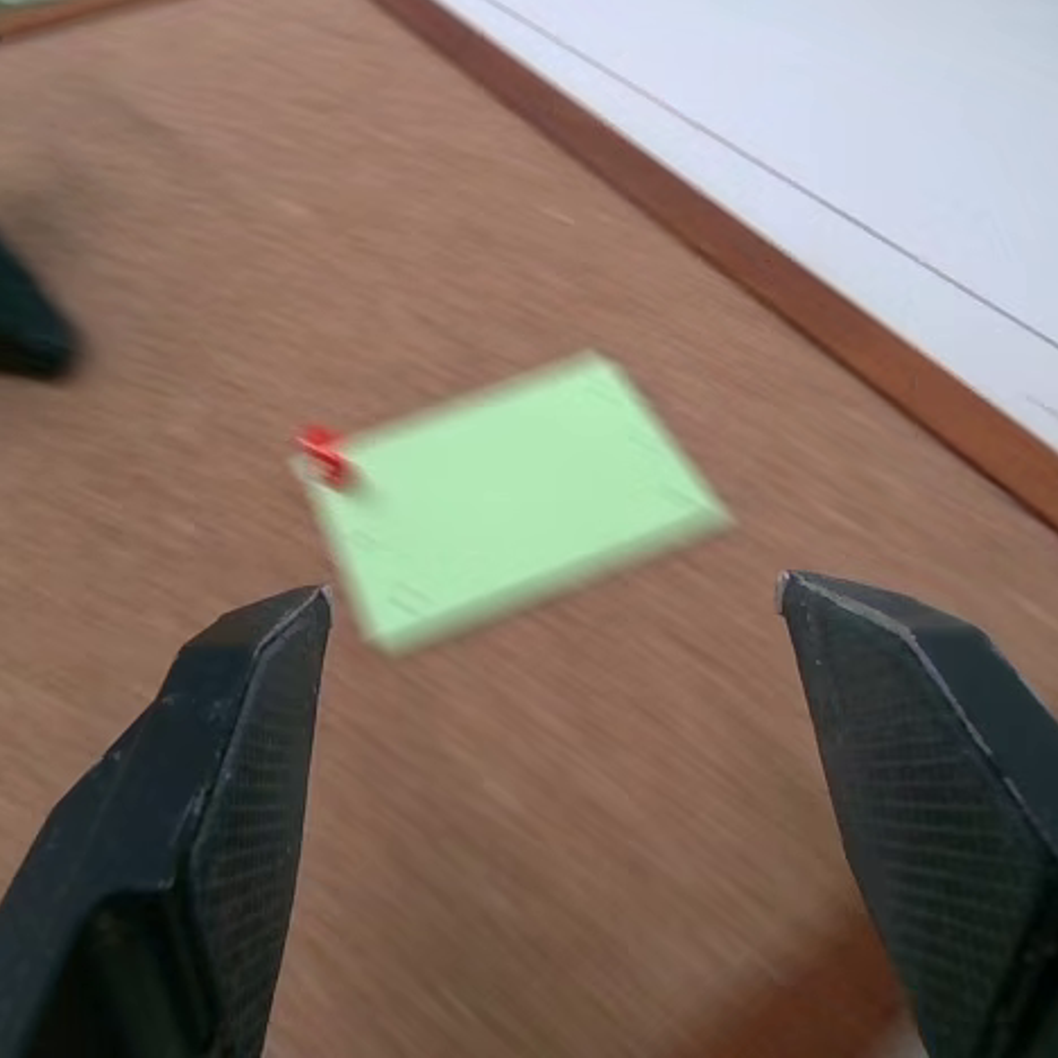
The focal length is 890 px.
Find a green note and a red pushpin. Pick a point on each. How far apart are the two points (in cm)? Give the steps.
Green note: pixel (491, 503), depth ≈ 18.5 cm
Red pushpin: pixel (319, 446), depth ≈ 18.8 cm
Offset across the image ≈ 3.8 cm
Depth offset = 18.8 - 18.5 = 0.3 cm
Total distance = √(offset across the image² + depth offset²) = √(3.8² + 0.3²) = 3.8 cm
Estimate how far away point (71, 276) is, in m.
0.228
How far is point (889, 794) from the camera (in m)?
0.080
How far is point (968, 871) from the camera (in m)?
0.067
